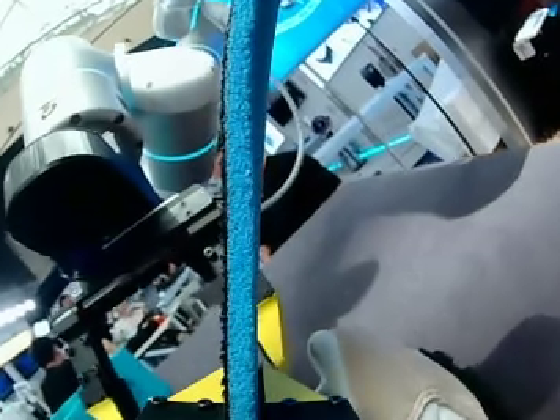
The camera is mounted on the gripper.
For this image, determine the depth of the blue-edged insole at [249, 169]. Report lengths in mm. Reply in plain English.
From where the picture was taken, the blue-edged insole at [249, 169] is about 64 mm away.

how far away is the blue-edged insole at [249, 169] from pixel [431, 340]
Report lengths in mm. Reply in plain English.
A straight line from pixel [431, 340] to the blue-edged insole at [249, 169] would be 222 mm long.

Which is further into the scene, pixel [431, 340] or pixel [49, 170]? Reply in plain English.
Comparing pixel [49, 170] and pixel [431, 340], the more distant object is pixel [431, 340].

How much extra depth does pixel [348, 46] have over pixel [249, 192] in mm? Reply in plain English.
Pixel [348, 46] is more remote from the camera than pixel [249, 192] by 3484 mm.

